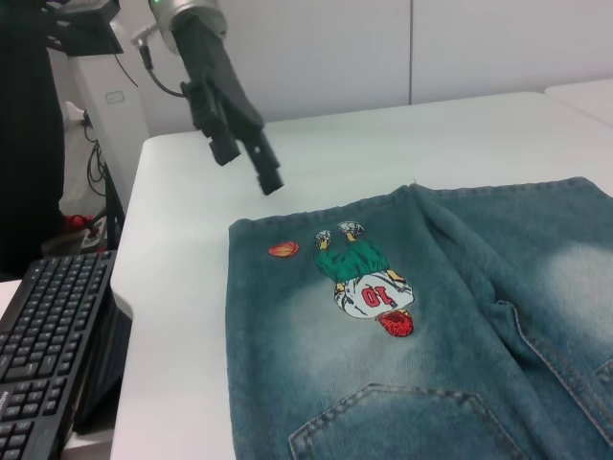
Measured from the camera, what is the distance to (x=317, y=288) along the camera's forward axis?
18.70 inches

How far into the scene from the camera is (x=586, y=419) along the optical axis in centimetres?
32.8

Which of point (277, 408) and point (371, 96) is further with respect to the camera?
point (371, 96)

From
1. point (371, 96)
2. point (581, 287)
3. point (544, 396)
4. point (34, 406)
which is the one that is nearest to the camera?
point (544, 396)

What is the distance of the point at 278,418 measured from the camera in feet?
1.153

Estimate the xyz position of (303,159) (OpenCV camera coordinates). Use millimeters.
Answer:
(-12, -89, 714)

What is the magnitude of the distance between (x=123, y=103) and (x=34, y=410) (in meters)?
1.318

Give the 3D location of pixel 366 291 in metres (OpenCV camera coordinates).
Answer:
(0.043, 0.048, 0.465)

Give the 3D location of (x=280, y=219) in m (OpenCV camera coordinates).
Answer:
(-0.033, -0.012, 0.579)

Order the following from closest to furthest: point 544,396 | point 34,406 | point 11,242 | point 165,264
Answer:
point 544,396
point 165,264
point 34,406
point 11,242

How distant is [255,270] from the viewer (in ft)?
1.651

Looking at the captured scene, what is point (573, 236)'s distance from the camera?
1.622 ft

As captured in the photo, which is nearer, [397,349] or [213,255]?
[397,349]

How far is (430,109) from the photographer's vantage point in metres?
0.836

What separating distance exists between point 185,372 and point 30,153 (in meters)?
1.654

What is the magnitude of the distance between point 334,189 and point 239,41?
285mm

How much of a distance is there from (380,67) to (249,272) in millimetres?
449

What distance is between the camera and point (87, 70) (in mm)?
1769

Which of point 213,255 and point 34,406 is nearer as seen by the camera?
point 213,255

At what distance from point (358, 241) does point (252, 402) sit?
0.695ft

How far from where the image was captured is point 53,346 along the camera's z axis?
0.810 meters

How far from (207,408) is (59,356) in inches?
19.84

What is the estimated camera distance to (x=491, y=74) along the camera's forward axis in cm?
85.6
